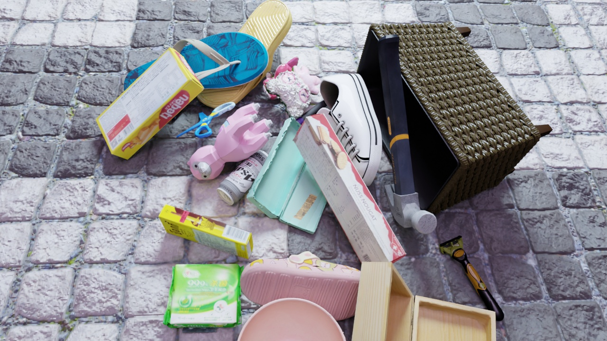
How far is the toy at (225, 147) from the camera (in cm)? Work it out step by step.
Opposite edges: (197, 179), (267, 119)
Real span parallel to the image plane: about 16.4 cm
Span in the image = sqrt((267 - 197)^2 + (179 - 119)^2) = 92 px
Focal length: about 440 px
Distance from the camera = focal length * real span / span in the image = 440 * 16.4 / 92 = 78.4 cm
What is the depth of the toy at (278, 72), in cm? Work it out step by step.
Opposite edges: (296, 57), (270, 99)
Real span parallel to the image plane: about 10.1 cm
Span in the image = sqrt((296 - 270)^2 + (99 - 57)^2) = 49 px
Distance from the camera = focal length * real span / span in the image = 440 * 10.1 / 49 = 90.7 cm
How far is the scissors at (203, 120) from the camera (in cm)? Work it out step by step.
Opposite edges: (176, 137), (235, 103)
Real span parallel to the image plane: about 12.6 cm
Span in the image = sqrt((235 - 176)^2 + (137 - 103)^2) = 68 px
Distance from the camera = focal length * real span / span in the image = 440 * 12.6 / 68 = 81.5 cm
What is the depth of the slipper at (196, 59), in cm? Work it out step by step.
Opposite edges: (128, 72), (264, 70)
Real span parallel to the image plane: about 26.0 cm
Span in the image = sqrt((264 - 128)^2 + (72 - 70)^2) = 136 px
Distance from the camera = focal length * real span / span in the image = 440 * 26.0 / 136 = 84.1 cm
